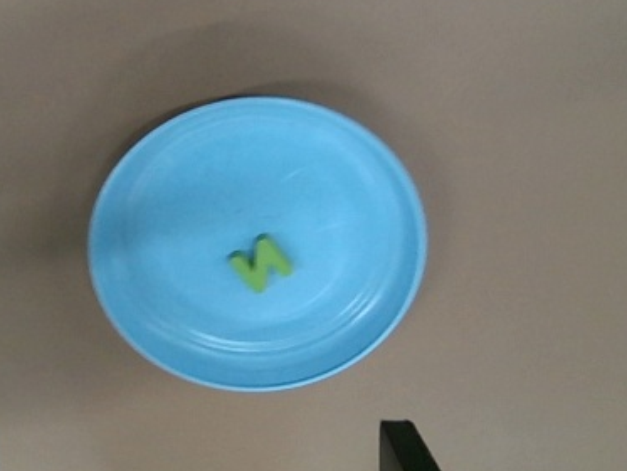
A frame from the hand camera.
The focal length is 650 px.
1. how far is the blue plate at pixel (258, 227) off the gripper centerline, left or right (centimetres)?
right: 2.9
